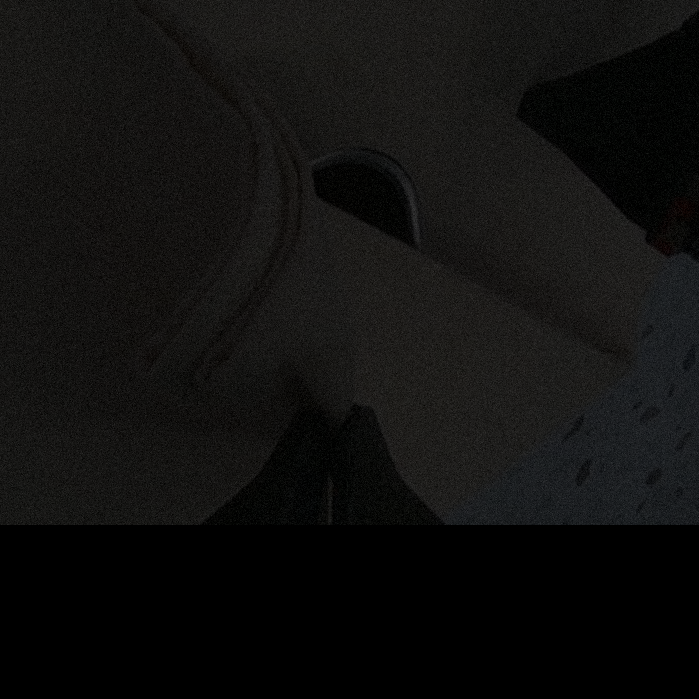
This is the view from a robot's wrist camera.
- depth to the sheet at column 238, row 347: 13.5 centimeters
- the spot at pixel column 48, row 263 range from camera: 19.8 centimeters
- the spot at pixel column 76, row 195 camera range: 19.6 centimeters
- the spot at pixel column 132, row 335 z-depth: 20.7 centimeters
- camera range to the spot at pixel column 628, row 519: 55.4 centimeters
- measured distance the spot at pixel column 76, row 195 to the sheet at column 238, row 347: 8.3 centimeters
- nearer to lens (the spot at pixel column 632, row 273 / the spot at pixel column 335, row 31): the spot at pixel column 335, row 31
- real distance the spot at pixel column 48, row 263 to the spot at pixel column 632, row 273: 31.1 centimeters
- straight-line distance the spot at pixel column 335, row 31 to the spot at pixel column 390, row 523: 19.3 centimeters
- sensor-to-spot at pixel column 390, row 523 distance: 8.8 centimeters
